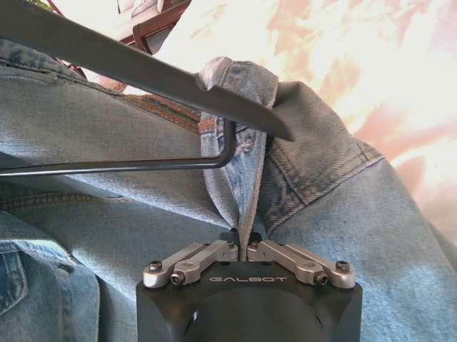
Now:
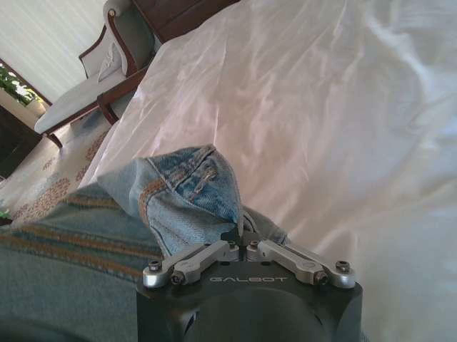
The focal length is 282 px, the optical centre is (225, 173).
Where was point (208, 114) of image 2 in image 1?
[264, 41]
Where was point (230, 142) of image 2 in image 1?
[288, 68]
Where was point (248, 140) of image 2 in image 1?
[309, 66]
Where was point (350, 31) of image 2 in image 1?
out of view
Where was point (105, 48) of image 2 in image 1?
out of view
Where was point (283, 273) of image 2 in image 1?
on the gripper
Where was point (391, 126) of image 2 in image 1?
out of view
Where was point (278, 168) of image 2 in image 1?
[343, 93]
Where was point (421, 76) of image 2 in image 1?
out of view
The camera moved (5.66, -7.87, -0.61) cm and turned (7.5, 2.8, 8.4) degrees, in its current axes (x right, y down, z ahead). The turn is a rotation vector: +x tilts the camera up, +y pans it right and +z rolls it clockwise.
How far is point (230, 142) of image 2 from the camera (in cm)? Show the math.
Match in image 1: (288, 68)
Lens distortion: small
Corrected for the turn = (288, 68) rotated by (-7.5, -2.8, -8.4) degrees = (259, 102)
Disparity in y = 102 - 142 = -40 px
Pixels from centre = 102 - 173 = -71 px
Depth = (focal length * move down - pixels from centre * move ahead) / disparity = (282 * (-7.87) - (-71) * (-0.61)) / (-40) = (-2219.34 - 43.31) / (-40) = -2262.65 / (-40) = 56.6 cm
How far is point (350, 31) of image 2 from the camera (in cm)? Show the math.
Match in image 1: out of view, so can't triangulate
Estimated depth ≈ 60.4 cm
